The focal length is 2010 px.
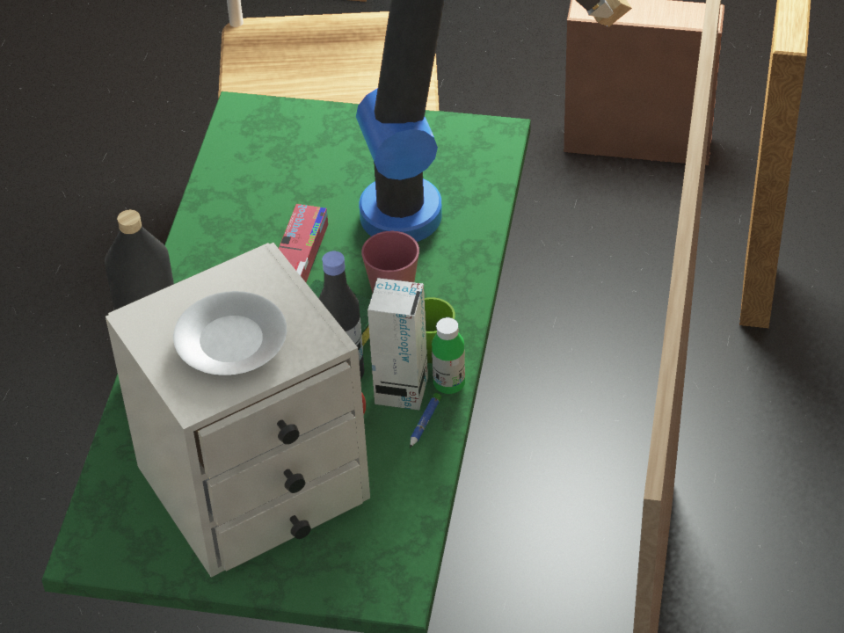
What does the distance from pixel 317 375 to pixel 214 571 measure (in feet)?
1.10

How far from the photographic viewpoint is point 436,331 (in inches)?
111.82

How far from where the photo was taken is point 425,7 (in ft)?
9.12

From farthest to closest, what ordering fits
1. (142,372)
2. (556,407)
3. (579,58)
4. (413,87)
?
(579,58) → (556,407) → (413,87) → (142,372)

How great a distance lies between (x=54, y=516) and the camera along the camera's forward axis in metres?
3.89

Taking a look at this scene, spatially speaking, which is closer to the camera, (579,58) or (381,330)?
(381,330)

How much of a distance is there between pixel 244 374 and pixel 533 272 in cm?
187.0

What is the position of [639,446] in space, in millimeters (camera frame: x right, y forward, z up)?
(429, 3962, -256)

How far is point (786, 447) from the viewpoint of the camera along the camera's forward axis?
12.951ft

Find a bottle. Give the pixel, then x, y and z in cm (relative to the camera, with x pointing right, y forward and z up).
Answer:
(448, 357), at (3.7, 280.4, -5.7)

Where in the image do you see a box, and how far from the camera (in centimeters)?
(398,343), 274.5 centimeters

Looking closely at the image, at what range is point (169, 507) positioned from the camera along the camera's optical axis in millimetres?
2713

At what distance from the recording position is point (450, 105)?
184.01 inches

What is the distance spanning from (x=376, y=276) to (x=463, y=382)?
207mm

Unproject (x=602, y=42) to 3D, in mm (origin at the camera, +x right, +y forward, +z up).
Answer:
(387, 4297, 586)

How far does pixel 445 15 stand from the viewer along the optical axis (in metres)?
4.90

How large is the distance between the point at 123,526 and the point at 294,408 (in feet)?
1.21

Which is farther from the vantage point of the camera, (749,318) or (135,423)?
(749,318)

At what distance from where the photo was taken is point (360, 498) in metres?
2.71
